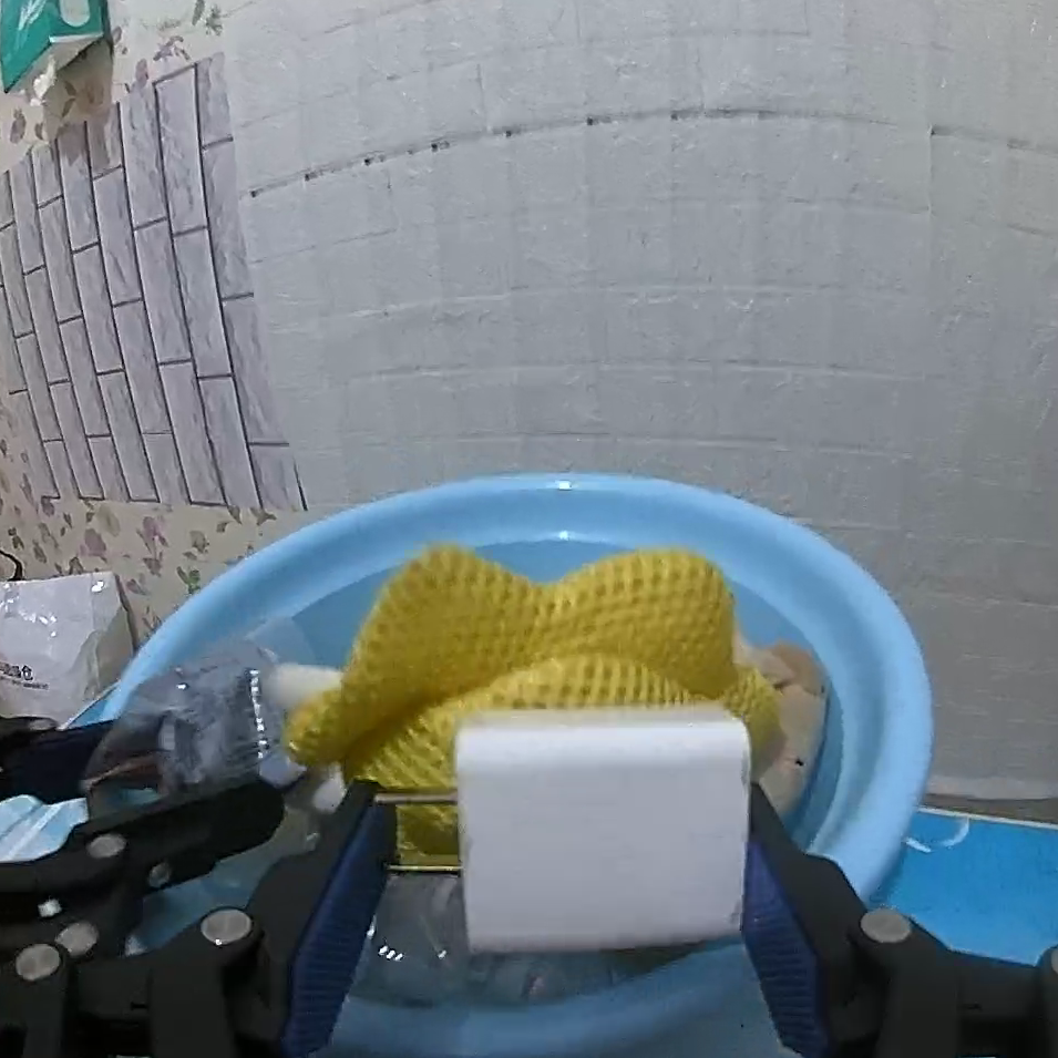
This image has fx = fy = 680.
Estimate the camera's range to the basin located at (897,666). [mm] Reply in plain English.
The basin located at (897,666) has a depth from the camera of 173 millimetres.

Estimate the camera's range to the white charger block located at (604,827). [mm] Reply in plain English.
The white charger block located at (604,827) has a depth from the camera of 101 millimetres.

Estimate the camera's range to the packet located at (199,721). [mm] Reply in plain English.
The packet located at (199,721) has a depth from the camera of 151 millimetres.

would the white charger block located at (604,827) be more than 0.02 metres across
yep

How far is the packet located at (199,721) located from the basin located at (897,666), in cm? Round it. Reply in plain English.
The segment joining the packet located at (199,721) and the basin located at (897,666) has a length of 19 centimetres.

